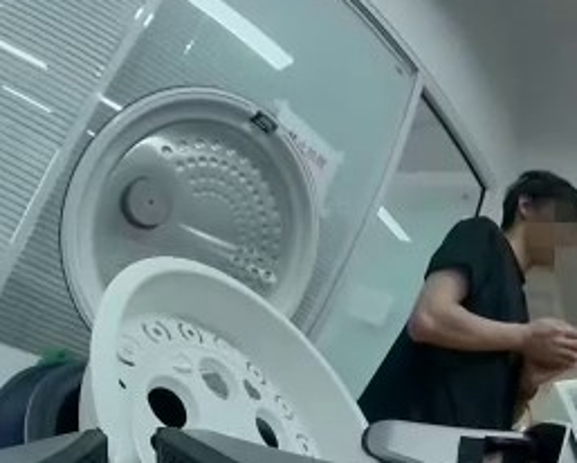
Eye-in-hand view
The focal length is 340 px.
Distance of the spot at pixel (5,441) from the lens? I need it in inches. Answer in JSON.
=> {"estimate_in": 3.8}
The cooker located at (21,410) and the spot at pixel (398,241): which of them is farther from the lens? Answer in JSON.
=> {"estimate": "spot at pixel (398,241)"}
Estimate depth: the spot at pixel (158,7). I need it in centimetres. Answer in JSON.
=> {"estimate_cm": 90.3}
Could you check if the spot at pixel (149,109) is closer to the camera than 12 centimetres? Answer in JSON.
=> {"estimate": false}
